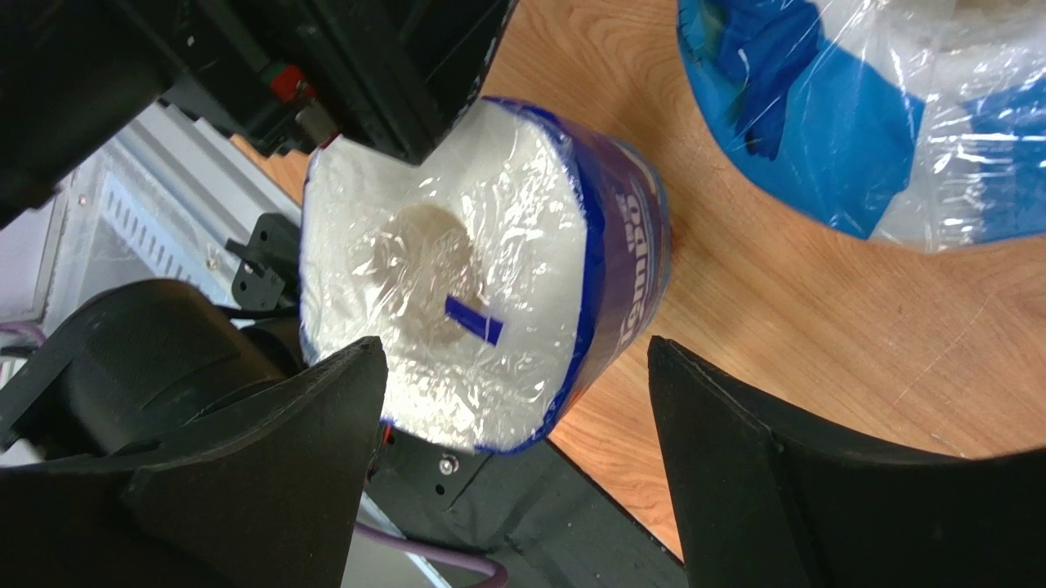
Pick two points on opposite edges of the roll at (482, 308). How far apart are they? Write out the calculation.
Physical span: about 9.8 cm
Opposite edges: (475, 451), (493, 97)
Span in the image = sqrt((493 - 475)^2 + (451 - 97)^2) = 354 px
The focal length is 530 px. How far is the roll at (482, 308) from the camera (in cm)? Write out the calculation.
Distance from the camera = focal length * physical span / span in the image = 530 * 9.8 / 354 = 14.7 cm
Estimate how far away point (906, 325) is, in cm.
19.4
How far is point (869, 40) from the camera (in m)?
0.094
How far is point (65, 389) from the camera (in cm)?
18.4
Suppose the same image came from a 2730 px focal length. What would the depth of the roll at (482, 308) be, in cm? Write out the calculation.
Distance from the camera = focal length * physical span / span in the image = 2730 * 9.8 / 354 = 75.6 cm
